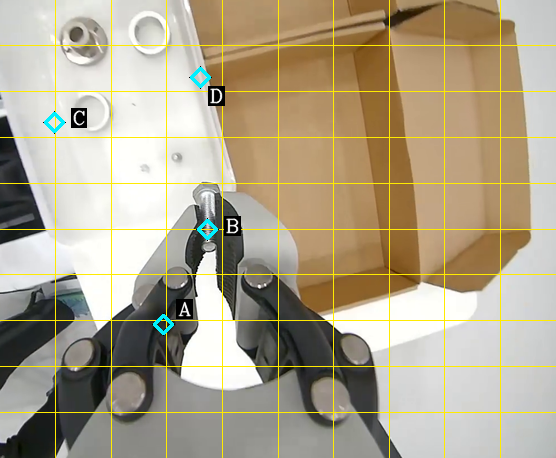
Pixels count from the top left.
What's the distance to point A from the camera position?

about 7.4 cm

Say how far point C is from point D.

about 22.0 cm

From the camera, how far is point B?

about 12.0 cm

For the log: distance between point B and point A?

about 5.3 cm

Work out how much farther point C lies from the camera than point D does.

about 5.7 cm

